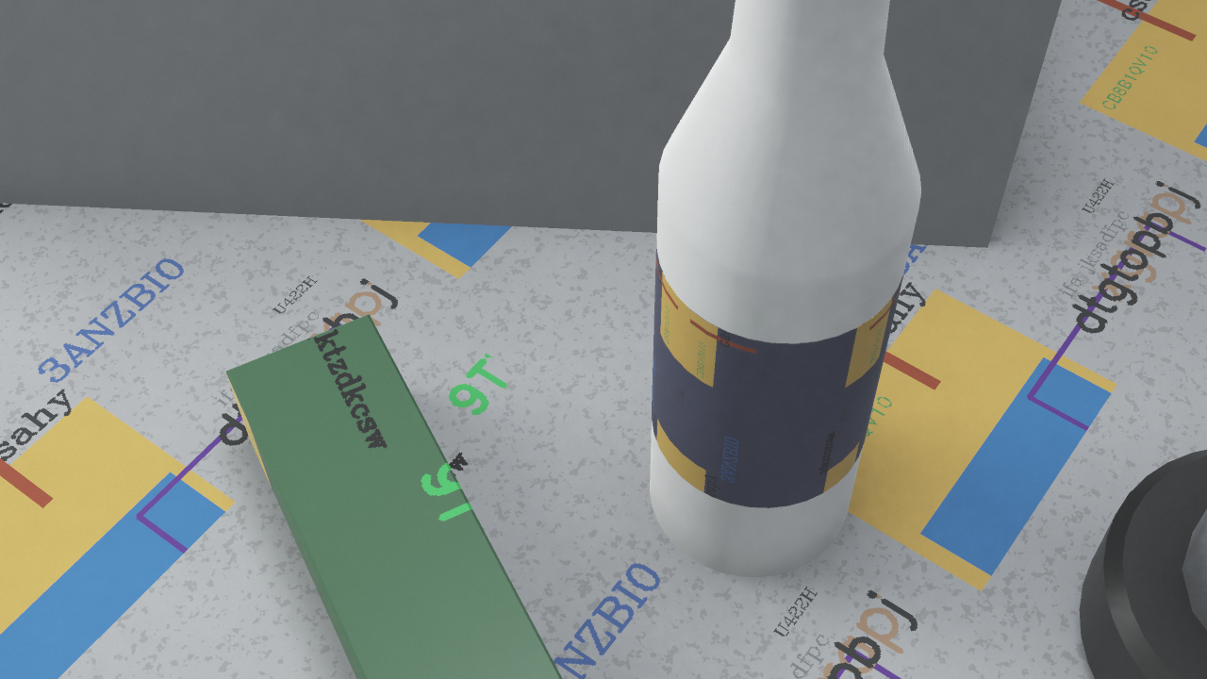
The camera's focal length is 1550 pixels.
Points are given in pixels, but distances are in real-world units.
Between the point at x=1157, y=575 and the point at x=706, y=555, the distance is 12.2 centimetres.
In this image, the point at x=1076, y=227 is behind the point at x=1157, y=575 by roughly 11.6 centimetres.
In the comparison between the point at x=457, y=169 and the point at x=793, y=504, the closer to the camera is the point at x=793, y=504.
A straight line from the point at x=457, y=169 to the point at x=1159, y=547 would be 24.4 centimetres long.
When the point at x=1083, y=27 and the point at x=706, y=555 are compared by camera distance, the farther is the point at x=1083, y=27.
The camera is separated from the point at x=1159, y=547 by 41.4 centimetres.
